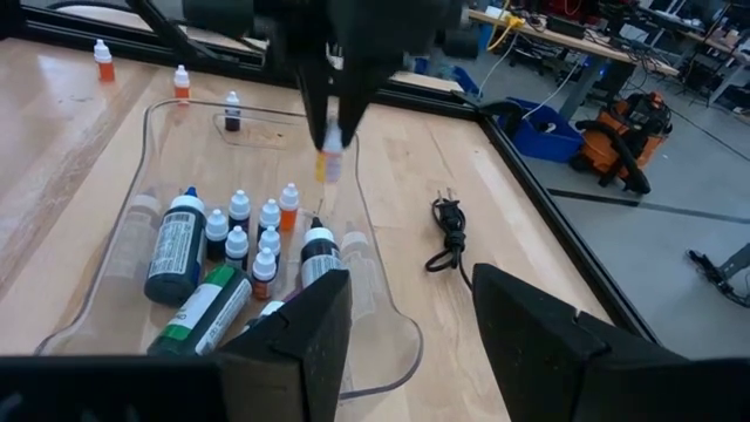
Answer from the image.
Input: With the picture turned half a revolution, where would the gripper lie relative to the dark food coloring bottle near (176, 267), right or left?
Output: Left
Input: Splitting the image down the middle and listing items per half, on which half's list, left or right, does the dark food coloring bottle near (176, 267) appear?
Output: Left
Input: Suppose a haze effect is added that grows stronger toward the top of the picture; which of the dark food coloring bottle near (176, 267) or the white dropper cap near (240, 201) looks hazier?
Output: The white dropper cap
